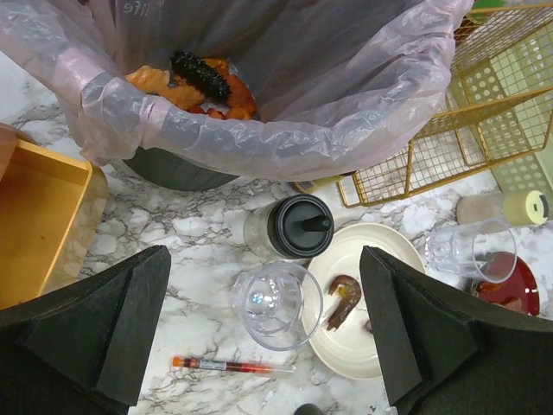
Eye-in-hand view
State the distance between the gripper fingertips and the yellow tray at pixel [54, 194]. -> Approximately 20.2 centimeters.
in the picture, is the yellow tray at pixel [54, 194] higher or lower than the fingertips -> Higher.
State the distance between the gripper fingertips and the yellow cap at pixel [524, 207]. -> Approximately 44.6 centimeters.
